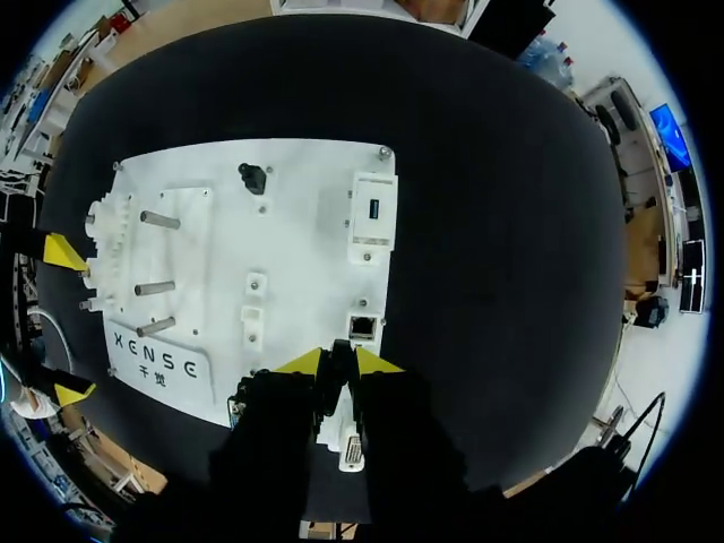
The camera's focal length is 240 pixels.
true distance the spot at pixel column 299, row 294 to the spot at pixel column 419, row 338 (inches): 3.8
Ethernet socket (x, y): column 362, row 326
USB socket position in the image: column 373, row 210
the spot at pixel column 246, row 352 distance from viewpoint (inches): 6.4
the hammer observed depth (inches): Not in frame
